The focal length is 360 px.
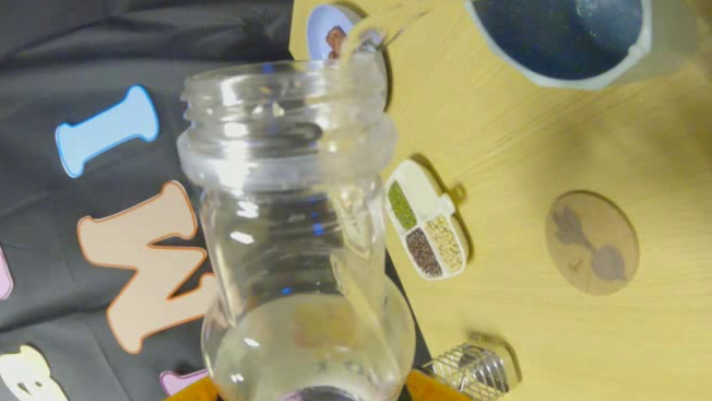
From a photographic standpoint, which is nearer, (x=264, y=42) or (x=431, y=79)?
(x=431, y=79)

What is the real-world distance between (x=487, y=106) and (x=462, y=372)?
30.4 cm

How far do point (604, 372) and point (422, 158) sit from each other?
0.310m

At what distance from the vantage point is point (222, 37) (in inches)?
29.84

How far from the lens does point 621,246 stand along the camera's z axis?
0.191 meters

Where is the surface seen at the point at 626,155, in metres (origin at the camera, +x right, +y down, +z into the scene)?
(0.166, -0.036, 0.172)

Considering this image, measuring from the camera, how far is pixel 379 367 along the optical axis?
0.089m

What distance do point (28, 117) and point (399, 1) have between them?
96.6 cm

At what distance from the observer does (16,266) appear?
22.87 inches

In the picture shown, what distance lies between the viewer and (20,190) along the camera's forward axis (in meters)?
0.610

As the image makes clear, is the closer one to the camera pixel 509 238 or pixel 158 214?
pixel 509 238

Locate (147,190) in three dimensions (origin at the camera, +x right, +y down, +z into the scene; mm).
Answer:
(-441, -33, 674)

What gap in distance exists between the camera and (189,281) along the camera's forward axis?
0.659 metres

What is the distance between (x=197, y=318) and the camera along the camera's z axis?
650 millimetres

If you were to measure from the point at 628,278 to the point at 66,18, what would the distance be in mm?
1263

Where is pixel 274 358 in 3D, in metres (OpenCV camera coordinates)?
(-0.021, 0.047, 0.083)

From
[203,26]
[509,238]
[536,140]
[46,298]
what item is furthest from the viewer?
[203,26]

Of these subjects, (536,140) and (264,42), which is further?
(264,42)

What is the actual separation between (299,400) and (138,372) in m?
0.794

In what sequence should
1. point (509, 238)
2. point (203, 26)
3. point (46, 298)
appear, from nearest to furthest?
point (509, 238)
point (46, 298)
point (203, 26)

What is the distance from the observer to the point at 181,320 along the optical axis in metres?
0.643

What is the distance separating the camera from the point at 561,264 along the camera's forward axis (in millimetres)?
249

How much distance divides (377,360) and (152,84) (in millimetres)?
868
